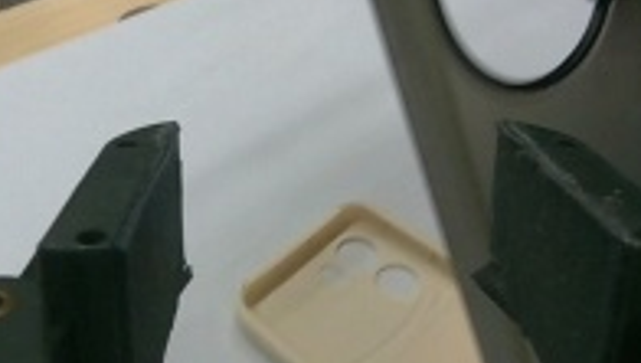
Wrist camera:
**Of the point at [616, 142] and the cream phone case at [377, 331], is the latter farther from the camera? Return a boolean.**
True

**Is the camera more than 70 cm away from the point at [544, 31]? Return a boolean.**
False

